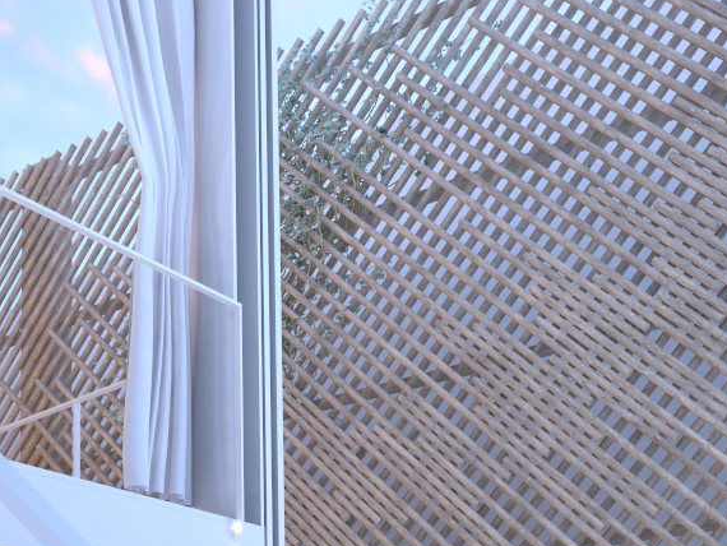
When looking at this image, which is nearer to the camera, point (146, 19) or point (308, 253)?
point (146, 19)

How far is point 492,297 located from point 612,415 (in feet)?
4.07

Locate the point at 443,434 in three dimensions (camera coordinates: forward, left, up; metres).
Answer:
(4.23, -0.31, -0.60)

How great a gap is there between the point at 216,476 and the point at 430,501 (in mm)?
1872

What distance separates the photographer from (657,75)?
4.34 meters

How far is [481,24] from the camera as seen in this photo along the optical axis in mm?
4867

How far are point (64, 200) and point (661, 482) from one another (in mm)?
3409

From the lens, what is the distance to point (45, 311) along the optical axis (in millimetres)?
5927

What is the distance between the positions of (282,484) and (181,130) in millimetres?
865

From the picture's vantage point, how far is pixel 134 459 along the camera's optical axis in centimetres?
230

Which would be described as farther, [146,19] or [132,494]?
[146,19]

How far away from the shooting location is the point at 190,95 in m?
2.85

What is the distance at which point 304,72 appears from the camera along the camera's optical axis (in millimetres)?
5339

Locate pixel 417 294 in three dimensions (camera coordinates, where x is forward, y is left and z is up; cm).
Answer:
(455, -22, -9)

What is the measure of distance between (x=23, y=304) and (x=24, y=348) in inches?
10.8

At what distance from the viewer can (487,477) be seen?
406 centimetres

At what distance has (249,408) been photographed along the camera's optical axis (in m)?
2.54

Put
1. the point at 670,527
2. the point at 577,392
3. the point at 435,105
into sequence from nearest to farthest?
the point at 670,527 → the point at 577,392 → the point at 435,105

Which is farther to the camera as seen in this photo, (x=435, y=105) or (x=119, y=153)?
(x=119, y=153)

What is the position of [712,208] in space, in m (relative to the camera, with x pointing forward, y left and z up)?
(4.01, -1.22, 0.20)

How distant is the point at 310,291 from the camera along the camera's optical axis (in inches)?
195

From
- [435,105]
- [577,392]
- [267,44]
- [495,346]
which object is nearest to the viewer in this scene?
[267,44]

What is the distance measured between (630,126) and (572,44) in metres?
0.47
